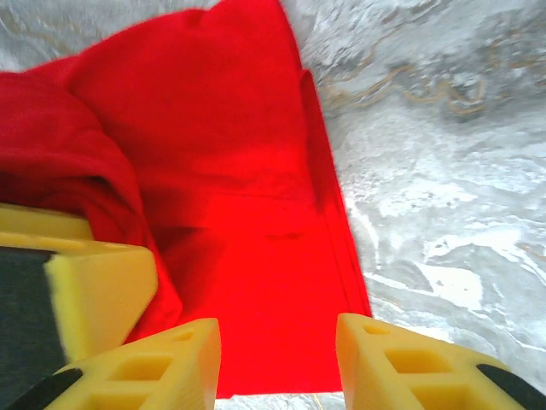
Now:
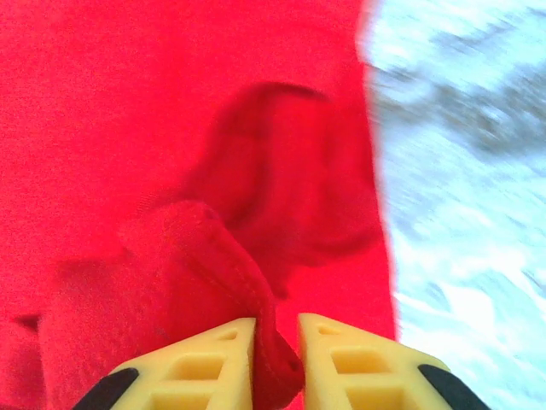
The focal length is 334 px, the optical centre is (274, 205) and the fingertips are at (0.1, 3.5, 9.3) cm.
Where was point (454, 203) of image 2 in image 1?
[425, 181]
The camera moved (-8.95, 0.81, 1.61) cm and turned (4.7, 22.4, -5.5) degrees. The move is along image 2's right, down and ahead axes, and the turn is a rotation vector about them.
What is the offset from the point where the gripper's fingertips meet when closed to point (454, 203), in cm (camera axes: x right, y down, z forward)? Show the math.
Same point in image 1: (425, 181)
Lens distortion: small
Without the rotation = (425, 181) rotated by (-4.7, -22.4, 5.5) degrees = (285, 217)
Parallax in x = 285 - 454 = -169 px
Pixels from centre = 285 - 274 = 11 px
Depth = (focal length * move right - pixels from centre * move ahead) / parallax = (334 * (-8.95) - 11 * 1.61) / (-169) = (-2989.3 - 17.71) / (-169) = -3007.01 / (-169) = 17.8 cm
Right of the camera = (x - centre x) * depth / focal length = (454 - 274) * 17.8 / 334 = 9.6 cm
Down from the camera = (y - centre y) * depth / focal length = (203 - 205) * 17.8 / 334 = -0.1 cm
From the fingertips = (right, down, depth) - fingertips = (9.6, -0.1, 17.8) - (0.1, 3.5, 9.3) = (9.5, -3.6, 8.5) cm
Between the fingers? no
